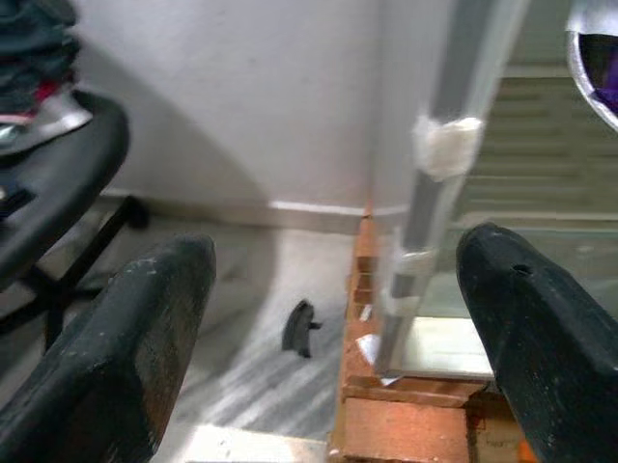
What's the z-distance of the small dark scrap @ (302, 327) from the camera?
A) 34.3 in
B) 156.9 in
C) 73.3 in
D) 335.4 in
A)
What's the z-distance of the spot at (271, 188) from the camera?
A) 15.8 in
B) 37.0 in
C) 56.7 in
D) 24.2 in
B)
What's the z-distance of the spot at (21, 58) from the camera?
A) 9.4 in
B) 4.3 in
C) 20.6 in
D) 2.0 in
C)
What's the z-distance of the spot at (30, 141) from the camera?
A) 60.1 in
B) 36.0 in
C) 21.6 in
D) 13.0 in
C)
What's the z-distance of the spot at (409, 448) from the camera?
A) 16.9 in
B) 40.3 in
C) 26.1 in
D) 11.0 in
C)
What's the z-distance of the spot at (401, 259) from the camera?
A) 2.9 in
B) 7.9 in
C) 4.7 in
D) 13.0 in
D)
